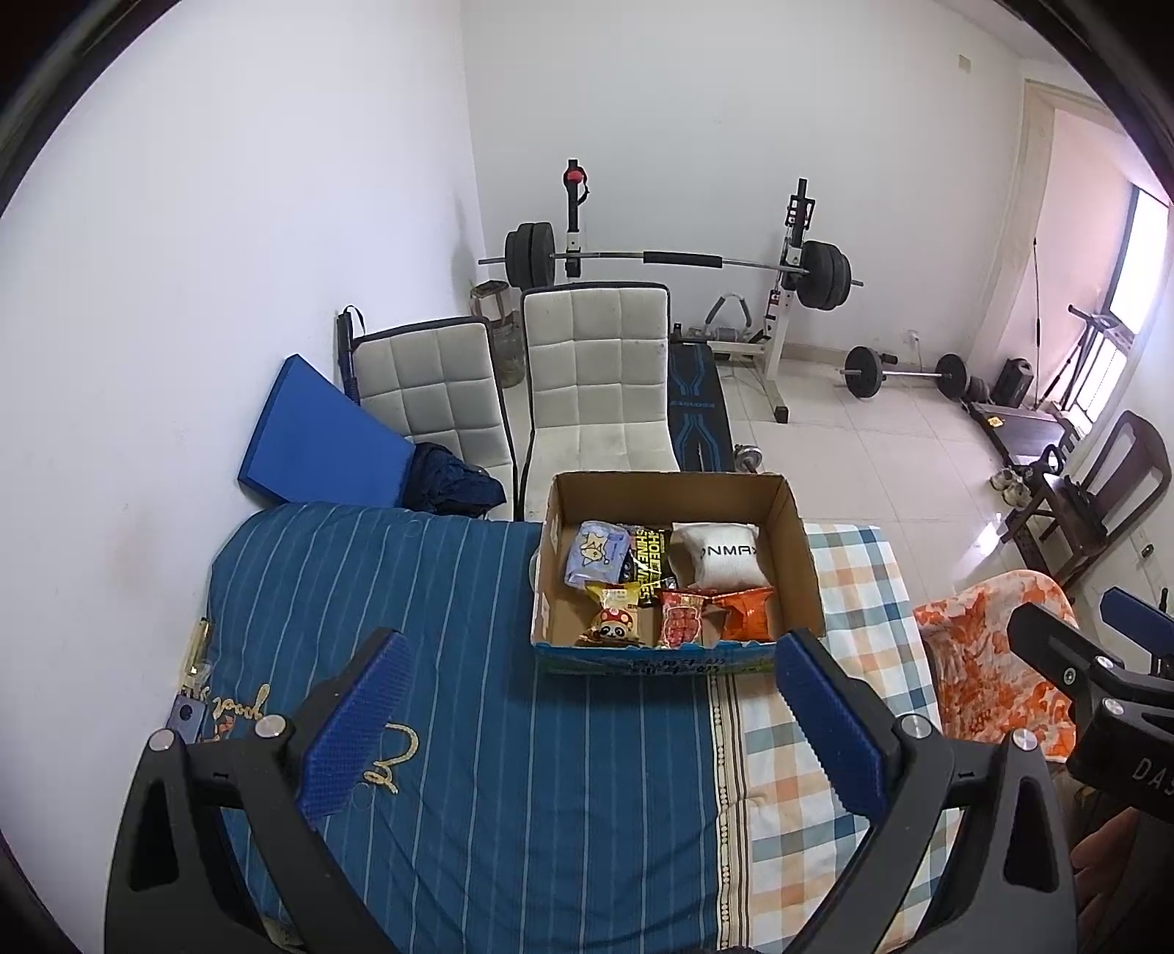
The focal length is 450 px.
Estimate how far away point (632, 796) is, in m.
0.425
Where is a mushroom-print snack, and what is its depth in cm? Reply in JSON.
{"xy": [615, 623], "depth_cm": 53.4}
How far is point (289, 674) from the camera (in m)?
0.496
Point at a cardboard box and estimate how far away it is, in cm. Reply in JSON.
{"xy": [796, 557], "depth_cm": 53.8}
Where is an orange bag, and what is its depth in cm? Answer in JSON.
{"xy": [745, 610], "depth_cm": 52.7}
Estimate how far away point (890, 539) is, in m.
1.476
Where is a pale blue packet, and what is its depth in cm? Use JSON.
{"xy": [594, 562], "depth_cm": 59.2}
